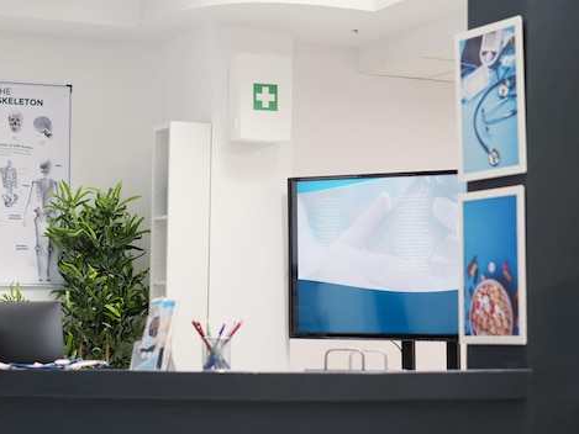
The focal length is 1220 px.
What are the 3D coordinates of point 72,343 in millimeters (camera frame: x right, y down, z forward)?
(-1415, 824, 7884)

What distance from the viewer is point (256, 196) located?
8.07m

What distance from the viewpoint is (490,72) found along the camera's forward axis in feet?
15.0

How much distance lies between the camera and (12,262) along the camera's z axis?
26.8 ft

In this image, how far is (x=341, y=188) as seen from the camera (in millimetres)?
7924

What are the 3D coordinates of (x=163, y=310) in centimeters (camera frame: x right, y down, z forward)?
(-47, 35, 453)

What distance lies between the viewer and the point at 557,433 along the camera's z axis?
4.39 metres

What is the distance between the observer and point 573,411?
4439 mm

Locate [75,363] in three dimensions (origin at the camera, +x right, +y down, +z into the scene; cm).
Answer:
(-81, 55, 456)

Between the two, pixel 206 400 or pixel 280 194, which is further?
pixel 280 194

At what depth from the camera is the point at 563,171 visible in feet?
14.7

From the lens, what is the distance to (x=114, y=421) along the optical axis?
4019 millimetres

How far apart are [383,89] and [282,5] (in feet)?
5.44

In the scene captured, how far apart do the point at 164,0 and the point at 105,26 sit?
51 cm

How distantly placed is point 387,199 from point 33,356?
363 centimetres

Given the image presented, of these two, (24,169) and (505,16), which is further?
(24,169)

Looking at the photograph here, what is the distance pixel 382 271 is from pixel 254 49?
171 cm

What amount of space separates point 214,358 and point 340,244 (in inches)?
139

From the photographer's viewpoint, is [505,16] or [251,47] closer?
[505,16]

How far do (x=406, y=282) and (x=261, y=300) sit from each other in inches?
38.8

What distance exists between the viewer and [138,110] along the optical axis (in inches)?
338
